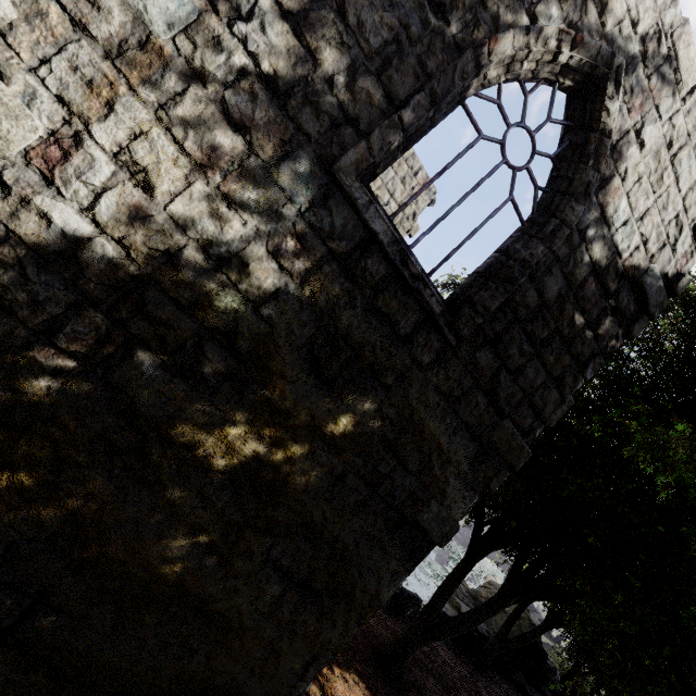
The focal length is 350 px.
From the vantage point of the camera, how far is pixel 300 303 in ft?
10.1

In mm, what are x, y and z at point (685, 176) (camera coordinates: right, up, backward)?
(4347, 2205, -4480)

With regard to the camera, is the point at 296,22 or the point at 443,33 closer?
the point at 296,22

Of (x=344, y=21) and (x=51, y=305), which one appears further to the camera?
(x=344, y=21)

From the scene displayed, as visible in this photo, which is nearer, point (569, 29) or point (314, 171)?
point (314, 171)

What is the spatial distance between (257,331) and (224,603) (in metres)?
2.70

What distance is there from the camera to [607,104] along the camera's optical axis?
3.79 metres

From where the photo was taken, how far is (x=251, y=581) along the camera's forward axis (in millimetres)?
3453

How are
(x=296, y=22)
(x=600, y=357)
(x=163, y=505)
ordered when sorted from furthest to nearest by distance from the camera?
(x=600, y=357) → (x=163, y=505) → (x=296, y=22)

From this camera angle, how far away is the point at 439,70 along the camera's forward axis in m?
3.10

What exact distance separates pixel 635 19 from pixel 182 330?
18.4 ft

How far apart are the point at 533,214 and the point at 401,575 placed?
4.52 m

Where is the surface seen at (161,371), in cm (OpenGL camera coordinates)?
(-150, -19, -280)

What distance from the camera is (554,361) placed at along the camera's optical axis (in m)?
4.32

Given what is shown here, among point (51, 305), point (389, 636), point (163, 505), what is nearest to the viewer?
point (51, 305)

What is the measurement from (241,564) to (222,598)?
1.24 feet

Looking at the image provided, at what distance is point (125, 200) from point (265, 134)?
116cm

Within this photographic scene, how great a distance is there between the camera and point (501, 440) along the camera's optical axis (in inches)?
166

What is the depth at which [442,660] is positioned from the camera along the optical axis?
1216 centimetres

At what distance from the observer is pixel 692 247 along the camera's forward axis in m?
4.81

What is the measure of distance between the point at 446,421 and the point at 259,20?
392 centimetres

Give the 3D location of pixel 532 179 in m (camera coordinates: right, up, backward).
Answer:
(2.08, 1.90, -3.93)

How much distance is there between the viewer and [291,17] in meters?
2.62
